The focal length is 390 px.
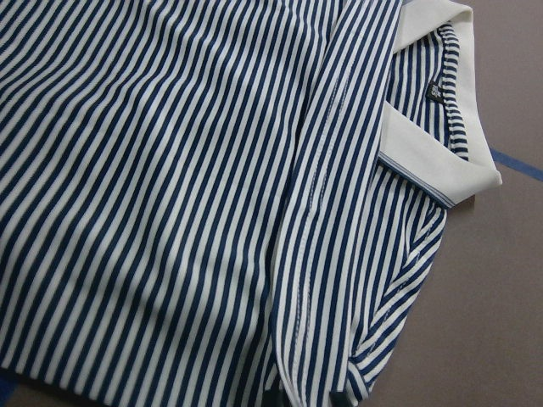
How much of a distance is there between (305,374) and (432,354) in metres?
0.080

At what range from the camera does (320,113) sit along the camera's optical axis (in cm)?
24.0

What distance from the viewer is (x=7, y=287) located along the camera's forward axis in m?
0.170

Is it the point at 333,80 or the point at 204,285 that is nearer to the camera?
the point at 204,285

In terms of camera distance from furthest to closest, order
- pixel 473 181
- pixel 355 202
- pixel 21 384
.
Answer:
1. pixel 473 181
2. pixel 355 202
3. pixel 21 384

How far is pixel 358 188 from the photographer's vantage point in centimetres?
22.3

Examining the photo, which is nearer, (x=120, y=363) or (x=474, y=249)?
(x=120, y=363)

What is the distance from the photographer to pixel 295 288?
19.2 centimetres

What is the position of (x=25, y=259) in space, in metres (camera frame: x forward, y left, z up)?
(0.172, 0.109, -0.025)

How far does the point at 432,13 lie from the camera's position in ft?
1.018

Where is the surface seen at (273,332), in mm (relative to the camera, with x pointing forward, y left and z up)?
(180, 0, -60)

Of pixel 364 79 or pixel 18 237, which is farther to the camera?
pixel 364 79

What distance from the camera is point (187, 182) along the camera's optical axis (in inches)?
8.10

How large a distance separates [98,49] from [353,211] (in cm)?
17.6

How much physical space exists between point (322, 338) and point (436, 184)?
0.122 meters

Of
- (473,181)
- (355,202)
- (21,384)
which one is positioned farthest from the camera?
(473,181)

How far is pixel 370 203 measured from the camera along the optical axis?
238mm

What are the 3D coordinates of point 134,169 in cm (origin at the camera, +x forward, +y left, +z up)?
(20.3, 7.2, 1.7)

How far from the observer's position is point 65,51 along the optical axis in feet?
0.742

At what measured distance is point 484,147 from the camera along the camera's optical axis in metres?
0.270

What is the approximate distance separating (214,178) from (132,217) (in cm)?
4.6

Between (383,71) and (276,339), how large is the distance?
0.191 metres

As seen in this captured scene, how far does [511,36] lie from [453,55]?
94mm
